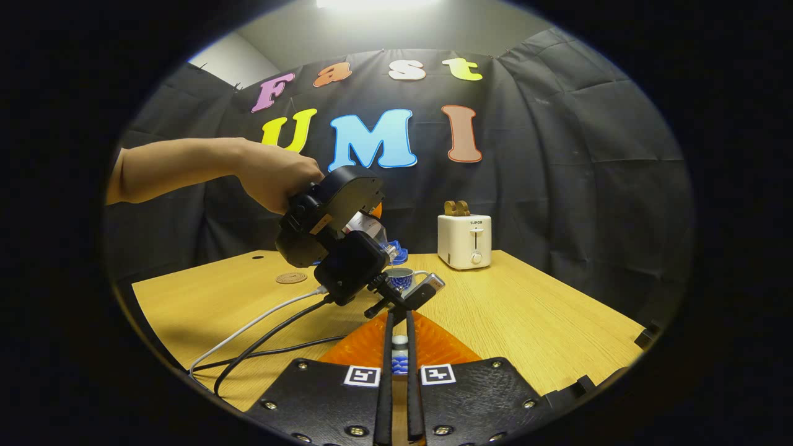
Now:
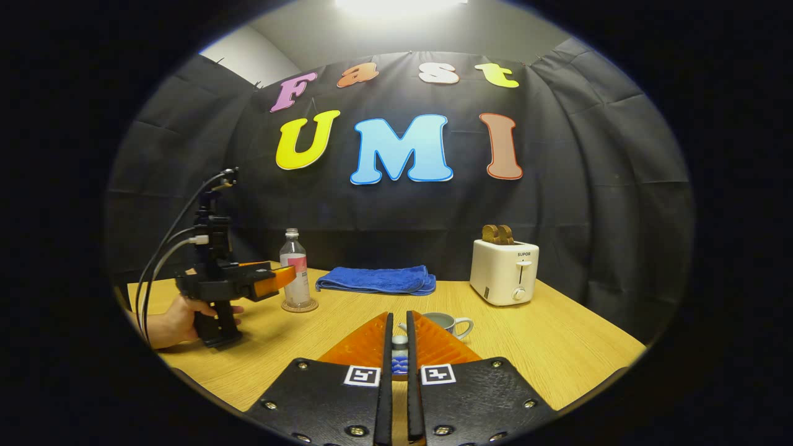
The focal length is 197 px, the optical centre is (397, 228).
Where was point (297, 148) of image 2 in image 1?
[279, 145]
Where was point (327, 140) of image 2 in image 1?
[306, 136]
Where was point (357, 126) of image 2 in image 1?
[332, 122]
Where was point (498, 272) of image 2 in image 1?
[456, 240]
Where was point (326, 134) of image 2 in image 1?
[305, 130]
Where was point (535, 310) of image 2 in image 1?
[495, 274]
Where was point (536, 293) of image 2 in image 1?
[495, 259]
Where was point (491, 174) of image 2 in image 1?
[452, 159]
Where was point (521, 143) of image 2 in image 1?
[481, 130]
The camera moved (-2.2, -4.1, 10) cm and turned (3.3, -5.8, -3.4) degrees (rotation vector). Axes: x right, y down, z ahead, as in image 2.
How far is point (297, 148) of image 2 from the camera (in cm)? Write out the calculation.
Same point in image 1: (279, 145)
Lens distortion: too large to triangulate
Estimated depth: about 68.1 cm
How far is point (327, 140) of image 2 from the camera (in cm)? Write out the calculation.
Same point in image 1: (306, 136)
Lens distortion: too large to triangulate
Estimated depth: about 66.1 cm
